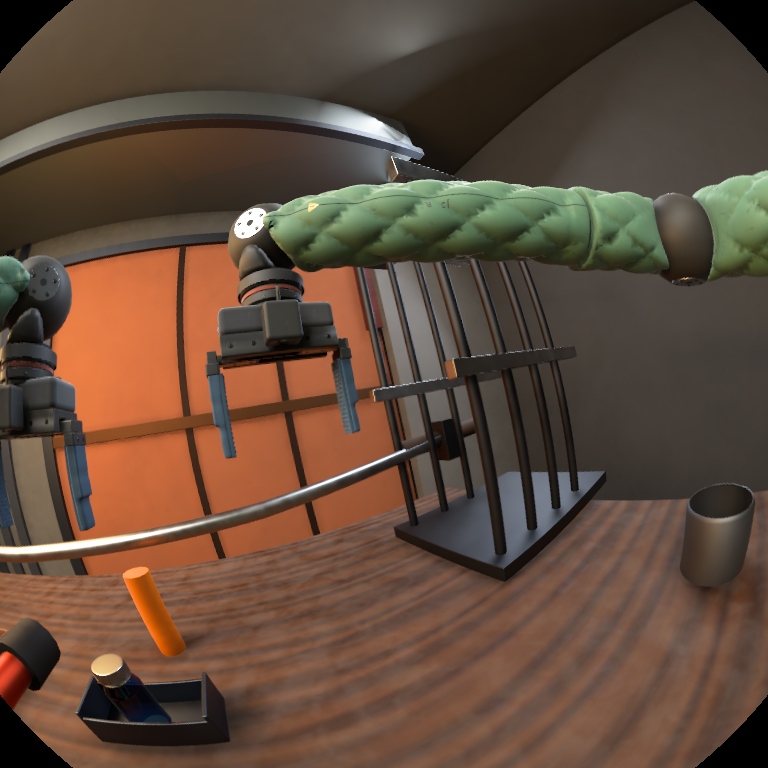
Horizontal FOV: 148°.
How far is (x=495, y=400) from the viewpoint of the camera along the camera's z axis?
2.160 metres

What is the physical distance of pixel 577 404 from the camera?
5.730 ft

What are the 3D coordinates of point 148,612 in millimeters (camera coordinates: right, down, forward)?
(-346, 336, 245)

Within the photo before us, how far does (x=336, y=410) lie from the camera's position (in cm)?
166.3

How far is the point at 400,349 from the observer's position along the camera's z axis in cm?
182.7

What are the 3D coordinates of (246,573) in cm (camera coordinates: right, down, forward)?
(-33.1, 45.7, 56.4)

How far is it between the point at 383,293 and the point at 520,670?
1.888 m

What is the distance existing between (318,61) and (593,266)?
2041mm

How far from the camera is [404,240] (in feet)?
0.809

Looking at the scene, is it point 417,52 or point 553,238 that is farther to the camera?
point 417,52

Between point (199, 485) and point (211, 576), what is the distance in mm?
842

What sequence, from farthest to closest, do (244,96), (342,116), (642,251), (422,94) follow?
1. (422,94)
2. (342,116)
3. (244,96)
4. (642,251)

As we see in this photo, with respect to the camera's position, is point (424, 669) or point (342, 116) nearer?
point (424, 669)

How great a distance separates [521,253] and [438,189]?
101mm

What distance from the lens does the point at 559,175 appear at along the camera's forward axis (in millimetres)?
1475

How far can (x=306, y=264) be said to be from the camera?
0.275 metres

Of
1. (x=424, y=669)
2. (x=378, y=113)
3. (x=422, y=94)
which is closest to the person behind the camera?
(x=424, y=669)

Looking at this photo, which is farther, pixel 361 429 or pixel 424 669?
pixel 361 429

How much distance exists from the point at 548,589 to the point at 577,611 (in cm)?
7.4

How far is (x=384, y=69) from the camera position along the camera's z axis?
112.9 cm

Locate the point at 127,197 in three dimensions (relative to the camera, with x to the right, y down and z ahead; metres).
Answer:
(-1.577, -1.146, 1.081)

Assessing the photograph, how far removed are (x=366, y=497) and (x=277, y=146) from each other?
2.102 m

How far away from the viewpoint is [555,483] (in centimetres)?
53.6
